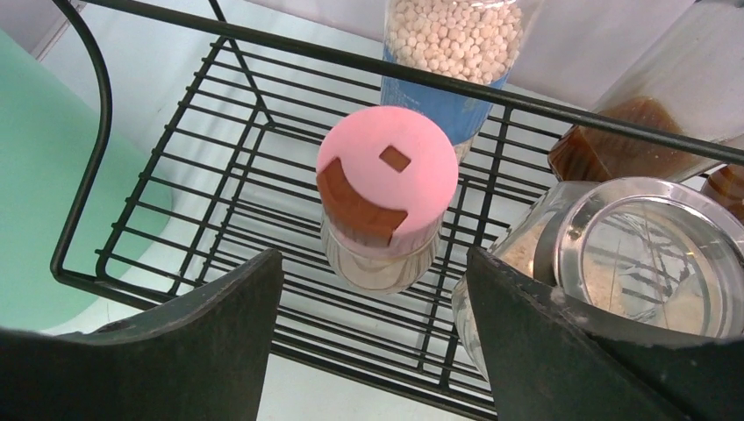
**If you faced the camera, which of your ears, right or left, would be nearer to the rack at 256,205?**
Right.

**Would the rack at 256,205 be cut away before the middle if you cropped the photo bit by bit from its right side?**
No.

